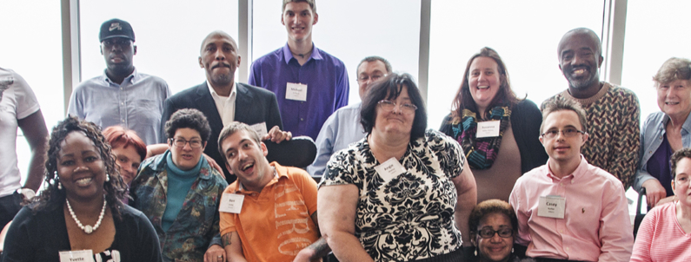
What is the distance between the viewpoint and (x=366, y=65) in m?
2.97

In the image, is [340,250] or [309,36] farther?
[309,36]

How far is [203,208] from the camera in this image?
2.09 metres

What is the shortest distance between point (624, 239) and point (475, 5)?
107 inches

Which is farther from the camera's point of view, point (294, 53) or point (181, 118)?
point (294, 53)

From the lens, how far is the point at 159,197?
79.8 inches

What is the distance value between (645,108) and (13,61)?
6177 mm

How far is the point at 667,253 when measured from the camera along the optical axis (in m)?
2.01

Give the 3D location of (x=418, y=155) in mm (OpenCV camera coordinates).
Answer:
(341, 115, 1872)

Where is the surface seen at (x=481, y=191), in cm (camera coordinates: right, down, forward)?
(83, 37, 244)

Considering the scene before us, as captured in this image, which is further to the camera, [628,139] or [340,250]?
[628,139]

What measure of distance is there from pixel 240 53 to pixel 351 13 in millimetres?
1161

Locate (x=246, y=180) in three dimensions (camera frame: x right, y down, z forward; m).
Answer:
(-0.51, 0.25, 2.04)

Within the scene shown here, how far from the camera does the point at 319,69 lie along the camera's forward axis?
3348 millimetres

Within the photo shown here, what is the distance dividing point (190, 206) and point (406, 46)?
2.63 metres

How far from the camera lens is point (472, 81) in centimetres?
251

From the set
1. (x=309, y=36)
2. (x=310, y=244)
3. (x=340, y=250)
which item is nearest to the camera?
(x=340, y=250)

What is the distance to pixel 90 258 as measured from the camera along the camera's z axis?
4.47ft

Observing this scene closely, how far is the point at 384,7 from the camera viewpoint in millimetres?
3906

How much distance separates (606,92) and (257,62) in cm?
256

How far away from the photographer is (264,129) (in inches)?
101

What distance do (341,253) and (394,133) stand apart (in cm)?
58

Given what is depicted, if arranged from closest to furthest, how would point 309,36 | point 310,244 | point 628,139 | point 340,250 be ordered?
1. point 340,250
2. point 310,244
3. point 628,139
4. point 309,36
